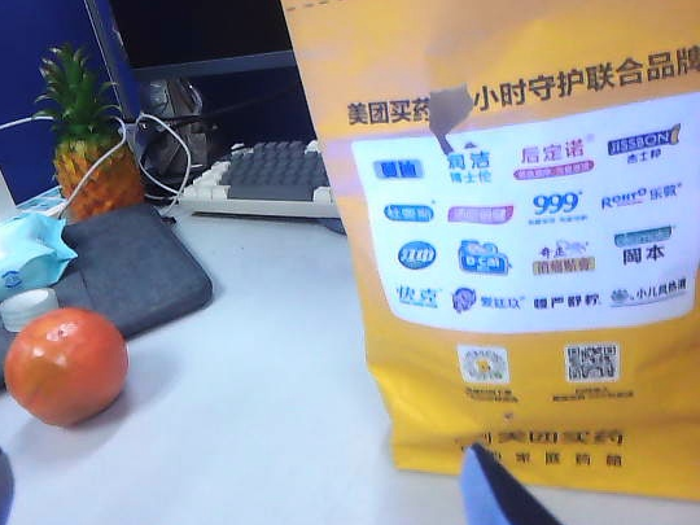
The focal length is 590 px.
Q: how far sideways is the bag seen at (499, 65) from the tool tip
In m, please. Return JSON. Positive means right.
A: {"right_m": 0.074}
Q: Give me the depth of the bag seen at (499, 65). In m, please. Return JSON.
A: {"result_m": 0.193}
